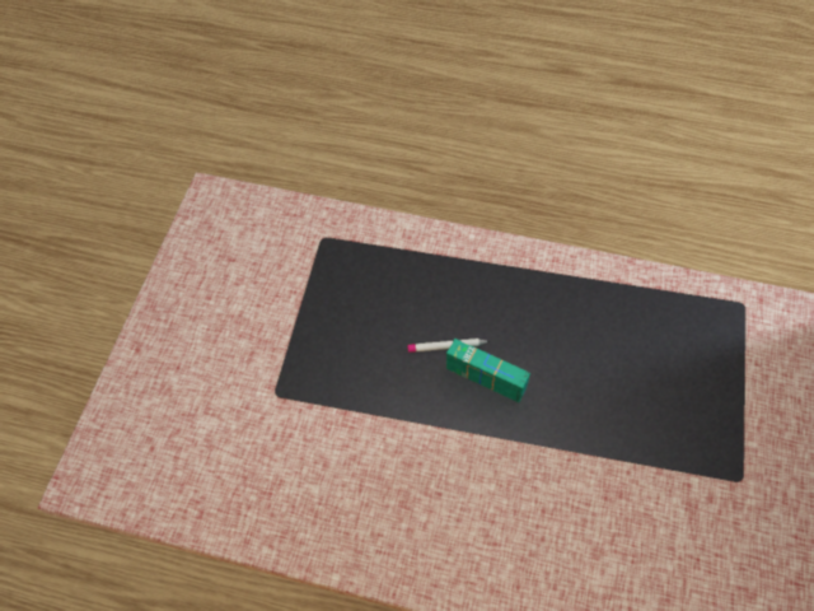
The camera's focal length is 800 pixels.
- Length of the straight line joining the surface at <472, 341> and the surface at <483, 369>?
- 7.2 centimeters
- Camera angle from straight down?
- 28 degrees
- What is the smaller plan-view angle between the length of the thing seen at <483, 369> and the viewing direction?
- 58 degrees
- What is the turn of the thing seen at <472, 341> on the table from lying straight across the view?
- 5 degrees
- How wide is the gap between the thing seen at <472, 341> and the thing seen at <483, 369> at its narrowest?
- 0.8 centimeters
